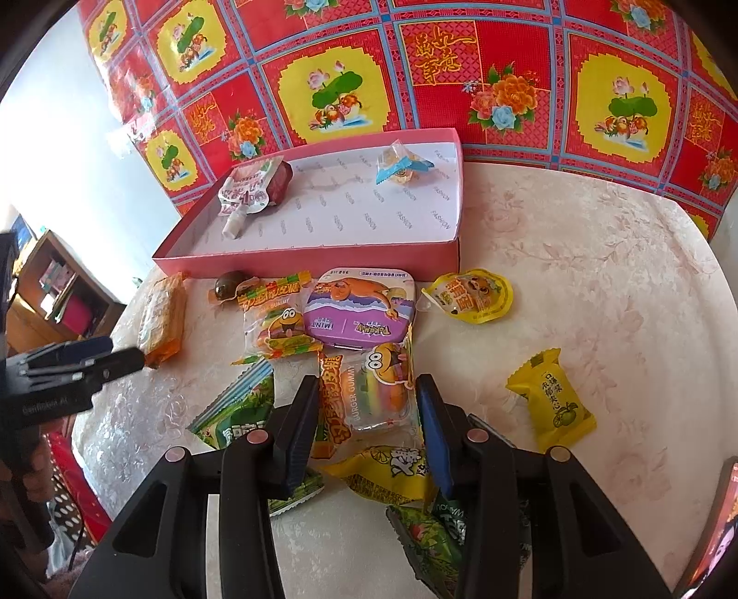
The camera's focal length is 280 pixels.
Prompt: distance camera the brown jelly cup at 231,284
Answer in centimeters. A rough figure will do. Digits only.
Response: 18

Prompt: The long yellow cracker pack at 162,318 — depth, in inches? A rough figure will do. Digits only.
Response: 7

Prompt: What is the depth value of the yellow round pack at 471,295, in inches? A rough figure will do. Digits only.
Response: 5

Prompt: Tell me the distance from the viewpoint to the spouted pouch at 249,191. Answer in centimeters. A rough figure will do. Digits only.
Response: 24

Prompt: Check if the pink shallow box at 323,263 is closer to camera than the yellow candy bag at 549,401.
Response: No

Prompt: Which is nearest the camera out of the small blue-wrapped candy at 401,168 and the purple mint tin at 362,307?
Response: purple mint tin

